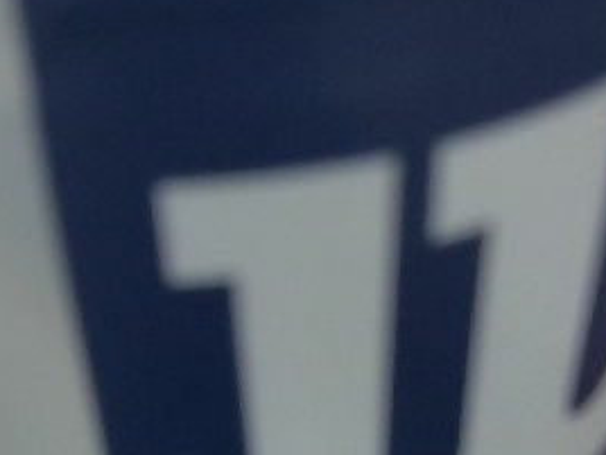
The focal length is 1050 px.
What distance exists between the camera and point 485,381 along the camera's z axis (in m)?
0.12

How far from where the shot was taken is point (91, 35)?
10.1 cm

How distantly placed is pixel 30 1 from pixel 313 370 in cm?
4.6

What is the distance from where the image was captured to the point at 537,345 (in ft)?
0.46

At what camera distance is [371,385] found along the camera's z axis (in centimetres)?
10.9

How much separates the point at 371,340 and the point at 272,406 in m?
0.01

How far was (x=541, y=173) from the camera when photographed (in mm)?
148

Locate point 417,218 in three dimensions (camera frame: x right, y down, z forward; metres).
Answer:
(0.012, -0.001, 0.112)

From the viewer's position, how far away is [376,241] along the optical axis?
0.11m

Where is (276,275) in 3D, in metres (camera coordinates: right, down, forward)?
(-0.003, 0.005, 0.104)

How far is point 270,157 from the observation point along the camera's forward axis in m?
0.10

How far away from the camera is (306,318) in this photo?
105 mm

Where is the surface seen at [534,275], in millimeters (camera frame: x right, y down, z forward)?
(30, 6, 139)

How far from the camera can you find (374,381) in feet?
0.36
